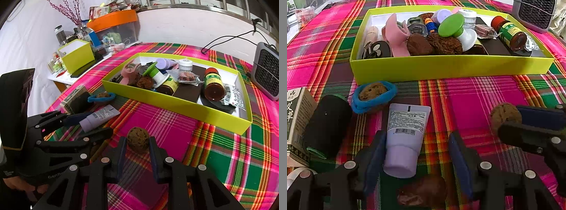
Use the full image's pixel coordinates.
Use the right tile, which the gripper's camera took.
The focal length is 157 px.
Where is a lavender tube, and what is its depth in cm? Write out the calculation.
Position in the image: (406, 139)
Edges: (386, 139), (422, 143)
Apparent size = sqrt((422 - 386)^2 + (143 - 139)^2) = 36 px
Real size: about 2.6 cm
Distance = focal length * real size / apparent size = 157 * 2.6 / 36 = 11.3 cm
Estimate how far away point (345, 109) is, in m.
0.119
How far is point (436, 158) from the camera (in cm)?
11.7
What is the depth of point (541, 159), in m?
0.110
